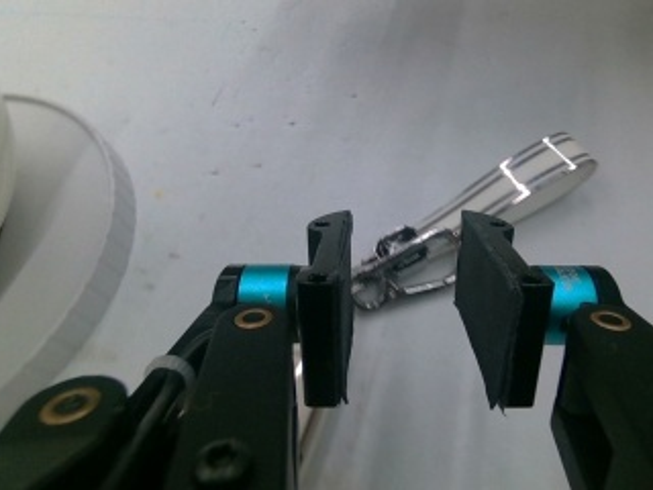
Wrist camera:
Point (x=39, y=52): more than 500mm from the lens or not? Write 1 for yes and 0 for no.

0

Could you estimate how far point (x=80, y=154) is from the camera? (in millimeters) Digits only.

199

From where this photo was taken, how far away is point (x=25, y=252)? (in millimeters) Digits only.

175

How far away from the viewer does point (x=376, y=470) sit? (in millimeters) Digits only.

133

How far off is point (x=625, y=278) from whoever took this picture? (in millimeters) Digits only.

151

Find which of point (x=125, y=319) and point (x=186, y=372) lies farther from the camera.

point (x=125, y=319)

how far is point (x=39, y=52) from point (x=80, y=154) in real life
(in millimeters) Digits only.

106

